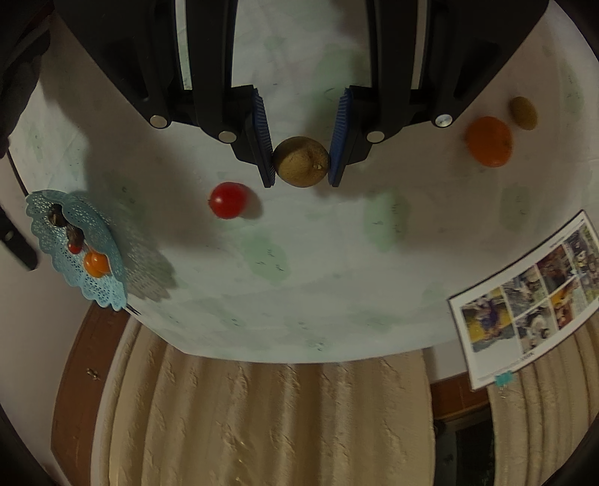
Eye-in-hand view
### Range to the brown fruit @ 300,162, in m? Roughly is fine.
0.10 m

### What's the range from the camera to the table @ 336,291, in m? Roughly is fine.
0.26 m

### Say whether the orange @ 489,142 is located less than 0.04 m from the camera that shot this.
No

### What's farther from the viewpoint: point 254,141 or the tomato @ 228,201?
The tomato @ 228,201

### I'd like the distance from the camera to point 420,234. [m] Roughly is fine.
0.20 m

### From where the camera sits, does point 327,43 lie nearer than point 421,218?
Yes

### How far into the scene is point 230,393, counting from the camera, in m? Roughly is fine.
0.62 m

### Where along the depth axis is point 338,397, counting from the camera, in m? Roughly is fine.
0.43 m

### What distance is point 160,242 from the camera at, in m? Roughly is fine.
0.22 m

